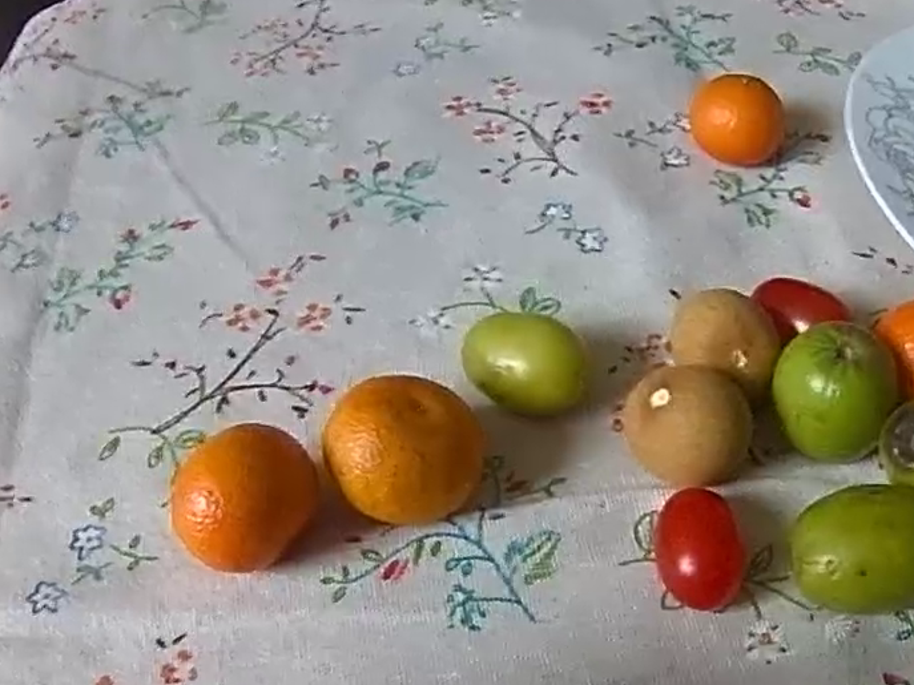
Rotate the picture 270 degrees clockwise. Does the orange @ 401,439 end up below or above the red tomato @ 696,530?
A: above
B: below
Answer: B
With y pointing up, when moving the mouse from the brown fruit @ 688,422 to the red tomato @ 696,530, is the vertical offset positive or negative?
A: negative
B: positive
Answer: A
Which way should the camera turn, left or right, for the brown fruit @ 688,422 to leave the frame before whatever is at the centre of the current view does?
A: left
B: right
Answer: A
If a robot asked for the item further right, in the camera's view, chose wrongly, which did it take, the orange @ 401,439 or the red tomato @ 696,530?
A: the orange
B: the red tomato
Answer: A
Reading the image from its top edge downward, does the red tomato @ 696,530 come before the brown fruit @ 688,422?
A: yes
B: no
Answer: B
